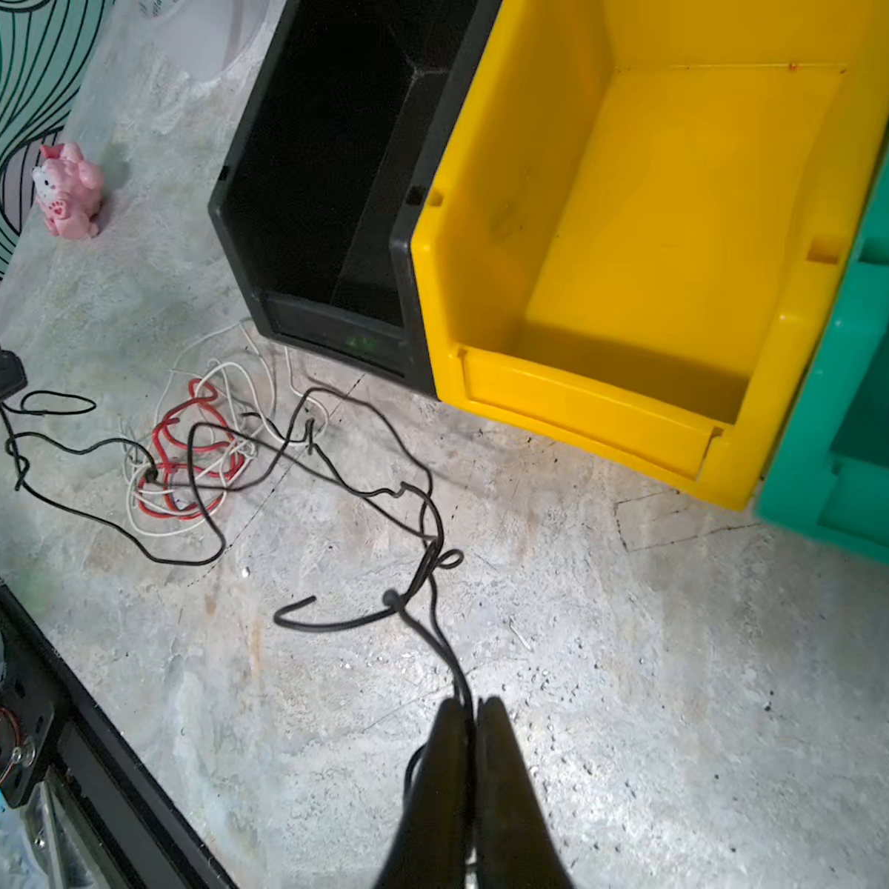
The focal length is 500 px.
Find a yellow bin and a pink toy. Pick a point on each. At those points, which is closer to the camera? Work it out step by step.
Yellow bin: pixel (642, 208), depth ~ 21.6 cm
Pink toy: pixel (70, 177), depth ~ 39.8 cm
Compare the depths: 21.6 < 39.8
Closer: yellow bin
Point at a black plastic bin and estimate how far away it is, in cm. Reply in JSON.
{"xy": [370, 66], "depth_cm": 26.5}
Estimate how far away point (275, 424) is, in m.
0.293
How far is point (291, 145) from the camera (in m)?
0.242
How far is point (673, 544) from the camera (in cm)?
19.0
